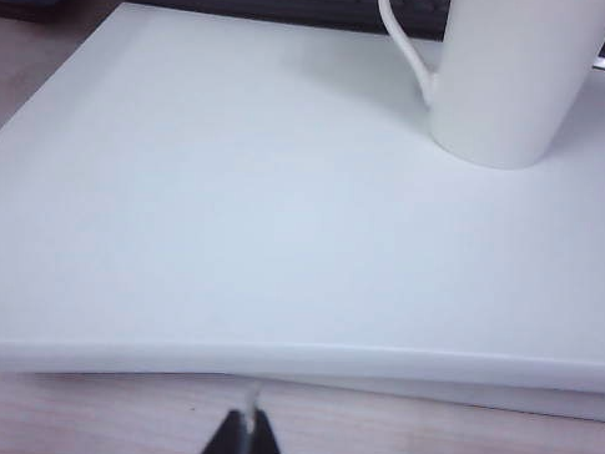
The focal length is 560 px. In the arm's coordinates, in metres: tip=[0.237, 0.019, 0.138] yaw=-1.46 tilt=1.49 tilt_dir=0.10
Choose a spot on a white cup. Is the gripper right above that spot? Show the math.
White cup: pixel (532, 34)
Going straight down, the gripper lands: below the picture
Error right in the picture: about 0.113 m
Error up in the picture: about 0.211 m
Picture right, in the arm's axes = (cos(yaw), sin(yaw)) = (cos(-1.46), sin(-1.46)) = (0.111, -0.994)
Picture up, in the arm's axes = (-sin(yaw), cos(yaw)) = (0.994, 0.111)
Move = error right * picture right + error up * picture up = 0.113 * (0.111, -0.994) + 0.211 * (0.994, 0.111) = (0.222, -0.089) m
Target = tip + move = (0.237, 0.019) + (0.222, -0.089) = (0.459, -0.070) m
Distance to move = sqrt(0.222^2 + (-0.089)^2) = 0.239 m
Lined up (within 0.02 m)? 0.239 >= 0.02, so no
